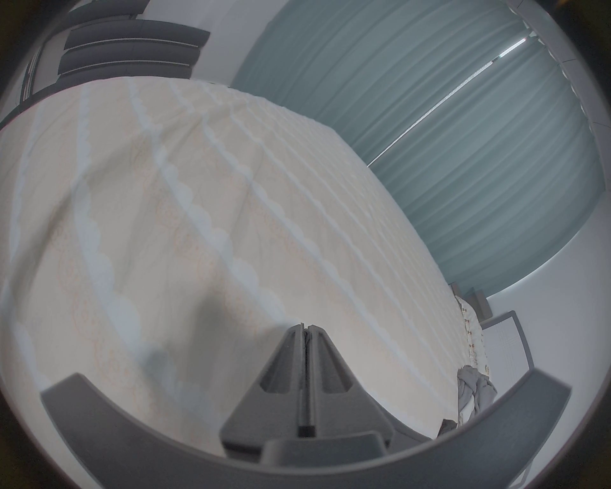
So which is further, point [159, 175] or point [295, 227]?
point [295, 227]
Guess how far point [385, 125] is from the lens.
93.7cm or so.
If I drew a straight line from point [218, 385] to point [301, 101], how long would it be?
The distance is about 161.0cm.
